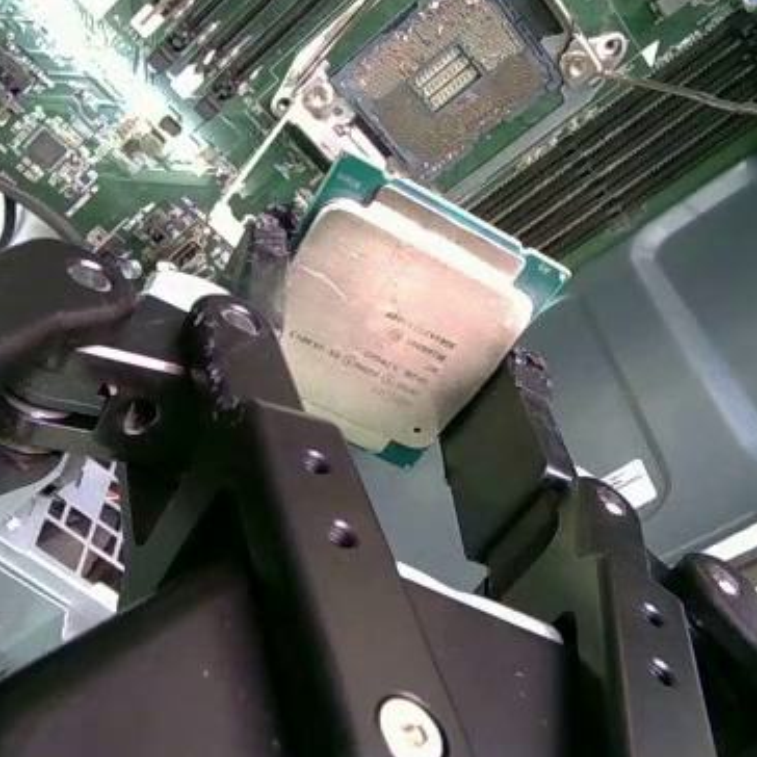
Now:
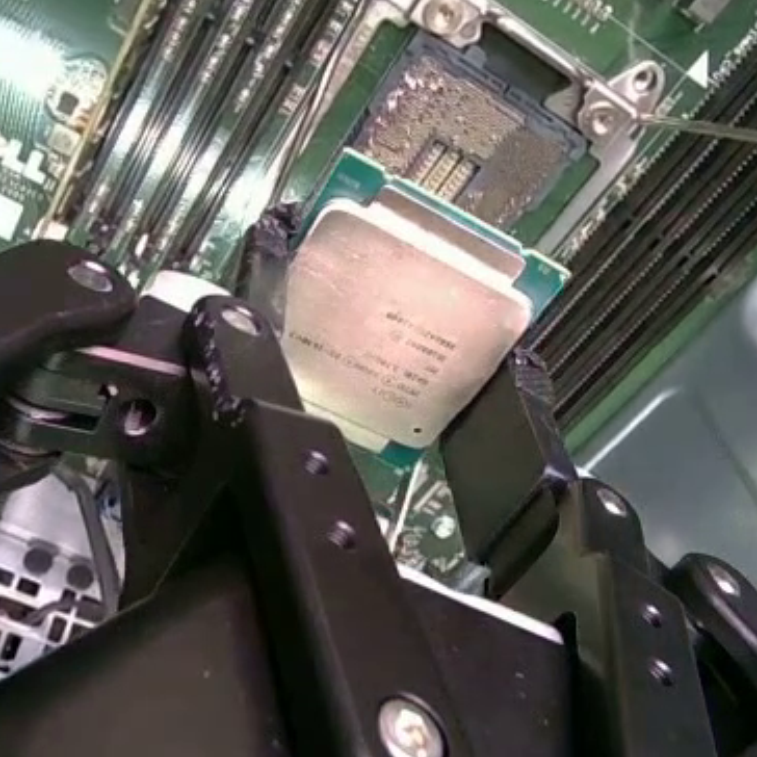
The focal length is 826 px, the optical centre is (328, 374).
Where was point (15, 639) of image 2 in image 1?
out of view
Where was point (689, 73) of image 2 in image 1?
[642, 53]
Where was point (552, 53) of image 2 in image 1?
[556, 5]
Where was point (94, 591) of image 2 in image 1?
hidden
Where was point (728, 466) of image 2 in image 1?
[596, 344]
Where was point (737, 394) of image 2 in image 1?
[613, 299]
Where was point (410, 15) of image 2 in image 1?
out of view
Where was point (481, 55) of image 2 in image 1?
out of view
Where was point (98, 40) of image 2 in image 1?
out of view
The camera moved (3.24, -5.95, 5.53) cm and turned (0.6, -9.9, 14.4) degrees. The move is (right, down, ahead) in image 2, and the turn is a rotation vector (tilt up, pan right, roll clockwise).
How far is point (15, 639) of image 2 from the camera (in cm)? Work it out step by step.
Match in image 1: out of view, so can't triangulate
Depth by eye ~ 28.9 cm
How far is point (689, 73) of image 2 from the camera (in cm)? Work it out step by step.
Match in image 1: (642, 53)
Lens distortion: small
Corrected for the turn = (642, 53) rotated by (-0.6, 9.9, -14.4) degrees = (716, -53)
Disparity in y = -53 - 73 = -126 px
Pixels from centre = -53 - 374 = -427 px
Depth = (focal length * move down - pixels from centre * move ahead) / disparity = (826 * (-5.95) - (-427) * 5.53) / (-126) = (-4914.7 - (-2361.31)) / (-126) = -2553.39 / (-126) = 20.3 cm
